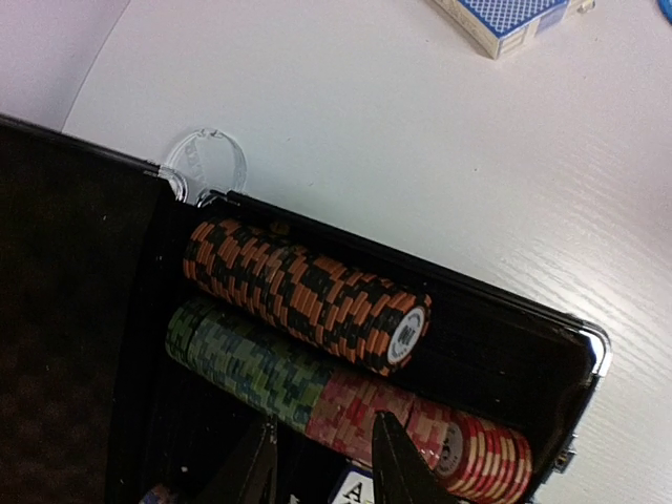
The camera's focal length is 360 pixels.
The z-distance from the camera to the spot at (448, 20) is 7 in.
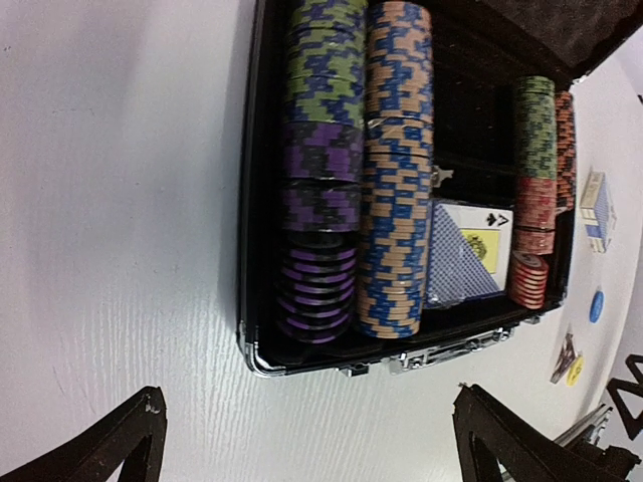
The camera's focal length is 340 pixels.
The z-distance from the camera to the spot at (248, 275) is 6 in.
